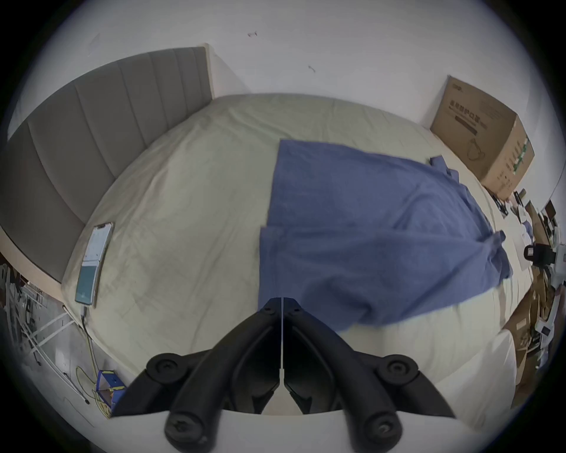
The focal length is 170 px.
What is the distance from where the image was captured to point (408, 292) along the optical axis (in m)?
0.162

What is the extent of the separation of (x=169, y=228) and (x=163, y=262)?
0.186 ft

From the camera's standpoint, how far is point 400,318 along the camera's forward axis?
0.146m

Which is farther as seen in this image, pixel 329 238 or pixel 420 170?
pixel 420 170

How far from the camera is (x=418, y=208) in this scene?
24.4 cm

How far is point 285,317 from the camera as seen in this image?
8.5 centimetres

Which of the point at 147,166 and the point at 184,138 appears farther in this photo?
the point at 184,138

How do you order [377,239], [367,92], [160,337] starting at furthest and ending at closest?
[367,92]
[377,239]
[160,337]

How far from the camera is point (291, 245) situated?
20.4cm

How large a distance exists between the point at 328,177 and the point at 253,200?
0.138m

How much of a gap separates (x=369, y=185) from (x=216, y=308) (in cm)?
30.8

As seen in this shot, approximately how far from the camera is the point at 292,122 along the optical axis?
442 mm

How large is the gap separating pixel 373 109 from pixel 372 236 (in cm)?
91.4

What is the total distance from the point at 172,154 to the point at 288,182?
0.326 meters

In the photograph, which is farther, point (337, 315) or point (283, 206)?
point (283, 206)

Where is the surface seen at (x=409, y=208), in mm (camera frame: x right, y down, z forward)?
(226, -34, 244)

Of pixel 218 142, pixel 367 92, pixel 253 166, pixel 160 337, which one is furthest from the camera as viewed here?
pixel 367 92

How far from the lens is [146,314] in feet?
0.459

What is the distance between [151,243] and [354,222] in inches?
11.78

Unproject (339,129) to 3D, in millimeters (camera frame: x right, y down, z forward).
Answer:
(169, -293, 432)

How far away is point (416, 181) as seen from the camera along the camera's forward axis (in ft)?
0.955

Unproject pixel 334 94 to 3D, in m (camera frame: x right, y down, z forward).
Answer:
(0.298, -0.778, 0.753)

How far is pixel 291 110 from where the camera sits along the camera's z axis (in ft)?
1.714
